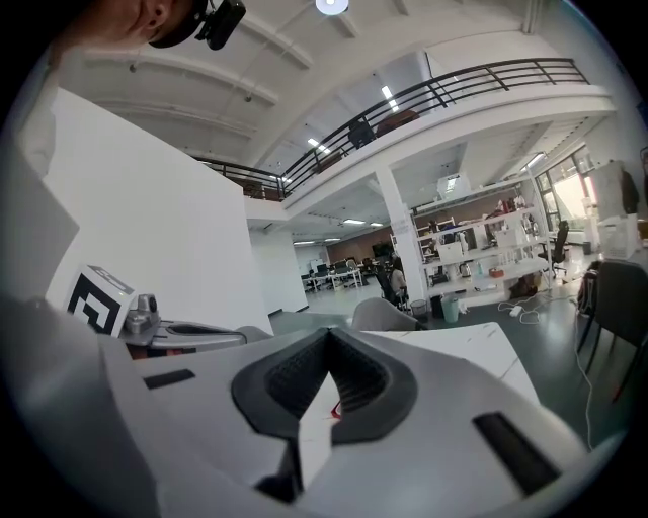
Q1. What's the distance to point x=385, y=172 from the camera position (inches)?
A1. 83.8 inches

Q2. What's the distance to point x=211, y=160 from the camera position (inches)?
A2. 94.6 inches

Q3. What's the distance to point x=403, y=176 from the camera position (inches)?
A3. 117.9 inches

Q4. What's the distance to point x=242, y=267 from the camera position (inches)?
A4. 46.8 inches

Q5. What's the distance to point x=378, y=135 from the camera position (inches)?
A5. 94.5 inches

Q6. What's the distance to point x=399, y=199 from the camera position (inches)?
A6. 82.9 inches

